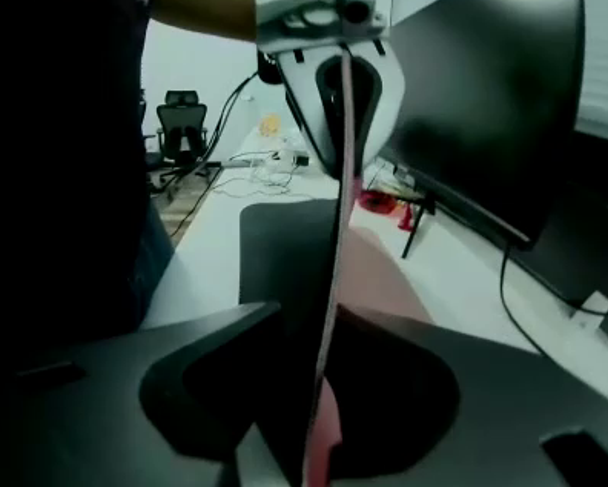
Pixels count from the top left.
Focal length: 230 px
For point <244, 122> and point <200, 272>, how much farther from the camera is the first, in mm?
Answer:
2437 mm.
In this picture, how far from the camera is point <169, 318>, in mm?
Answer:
246 mm.
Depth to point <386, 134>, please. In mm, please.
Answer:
146 mm.
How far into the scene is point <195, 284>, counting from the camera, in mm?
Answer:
296 mm.
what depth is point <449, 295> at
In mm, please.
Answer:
305 mm.
